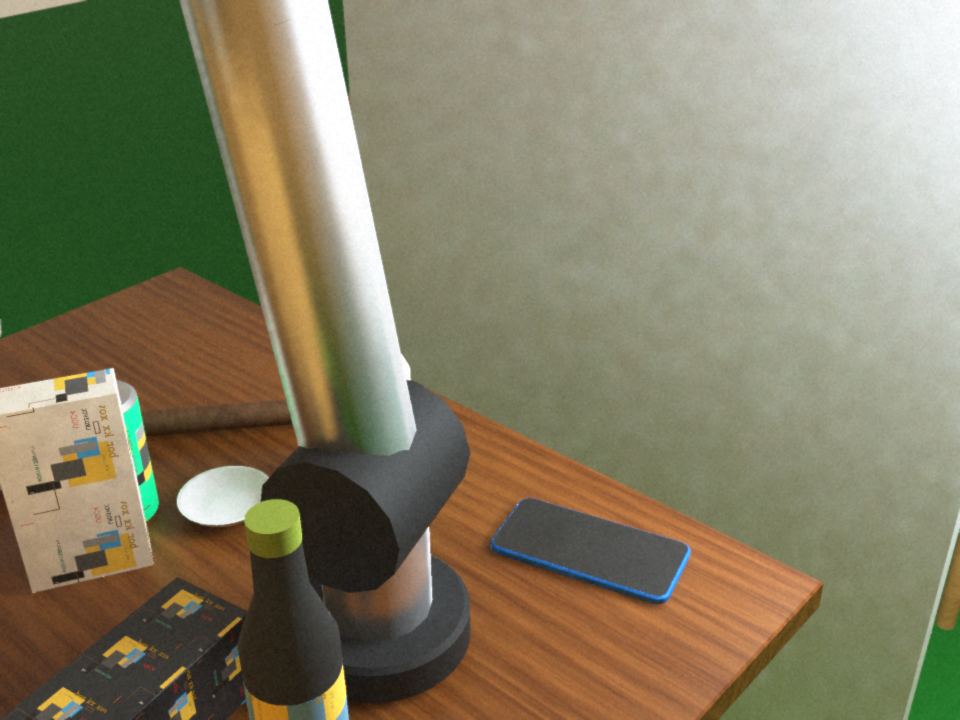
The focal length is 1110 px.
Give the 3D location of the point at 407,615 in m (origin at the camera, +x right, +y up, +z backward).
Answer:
(-0.052, -0.183, -0.793)

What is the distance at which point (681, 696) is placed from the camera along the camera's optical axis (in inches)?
31.25

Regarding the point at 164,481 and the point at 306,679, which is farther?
the point at 164,481

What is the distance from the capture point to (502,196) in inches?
55.53

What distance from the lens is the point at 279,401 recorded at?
108.5 centimetres

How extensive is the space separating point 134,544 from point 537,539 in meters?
0.33

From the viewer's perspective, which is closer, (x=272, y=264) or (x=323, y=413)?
(x=272, y=264)

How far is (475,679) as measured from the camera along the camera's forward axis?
0.81 meters

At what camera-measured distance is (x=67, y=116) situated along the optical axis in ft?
12.60

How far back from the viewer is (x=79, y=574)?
89.9cm

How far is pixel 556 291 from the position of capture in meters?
1.41

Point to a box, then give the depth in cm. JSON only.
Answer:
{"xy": [71, 480], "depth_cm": 85.4}

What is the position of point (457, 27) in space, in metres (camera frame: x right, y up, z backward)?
(-0.027, 0.405, -1.349)

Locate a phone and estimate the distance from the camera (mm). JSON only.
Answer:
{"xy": [592, 550], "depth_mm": 917}

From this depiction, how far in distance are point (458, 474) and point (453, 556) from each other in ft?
0.53

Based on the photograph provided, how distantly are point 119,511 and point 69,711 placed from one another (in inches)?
8.42

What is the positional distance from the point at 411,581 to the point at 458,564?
14.0cm

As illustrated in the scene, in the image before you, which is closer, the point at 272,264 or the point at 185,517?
the point at 272,264

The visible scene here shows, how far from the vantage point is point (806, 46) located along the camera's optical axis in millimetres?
1056
